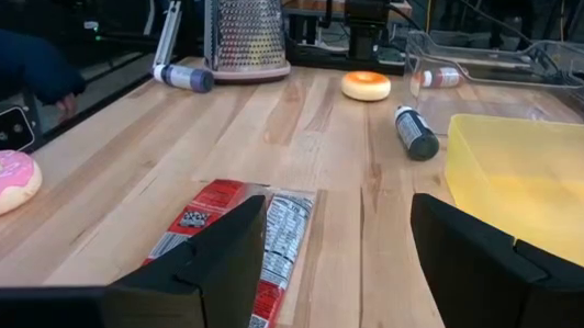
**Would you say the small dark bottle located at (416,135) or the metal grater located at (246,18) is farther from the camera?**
The metal grater.

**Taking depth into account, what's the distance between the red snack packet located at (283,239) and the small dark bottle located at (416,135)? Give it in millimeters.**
Roughly 213 millimeters.

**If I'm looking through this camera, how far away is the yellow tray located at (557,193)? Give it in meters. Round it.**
Roughly 0.36 meters.

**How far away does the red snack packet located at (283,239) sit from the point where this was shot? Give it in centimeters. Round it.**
Roughly 29 centimeters.

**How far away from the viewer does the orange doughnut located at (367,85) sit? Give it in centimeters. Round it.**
Roughly 56 centimeters.

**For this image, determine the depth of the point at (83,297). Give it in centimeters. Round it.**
Roughly 4 centimeters.

